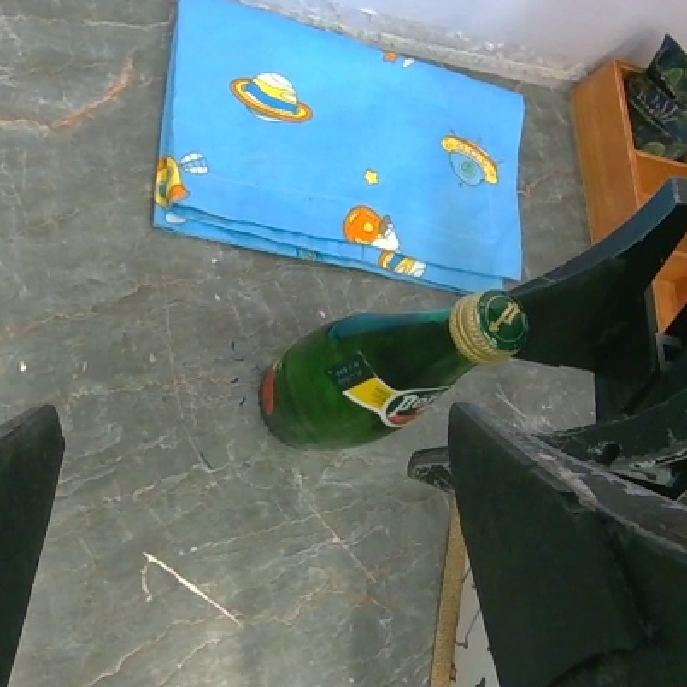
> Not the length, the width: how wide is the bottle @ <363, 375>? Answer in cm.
approximately 5.3 centimetres
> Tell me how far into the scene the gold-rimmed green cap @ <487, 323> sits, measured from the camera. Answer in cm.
approximately 25.1 centimetres
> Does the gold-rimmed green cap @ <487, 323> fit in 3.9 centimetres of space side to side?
yep
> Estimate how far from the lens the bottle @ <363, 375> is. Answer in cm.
approximately 30.7 centimetres
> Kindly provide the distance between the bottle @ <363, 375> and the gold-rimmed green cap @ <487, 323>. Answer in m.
approximately 0.072 metres
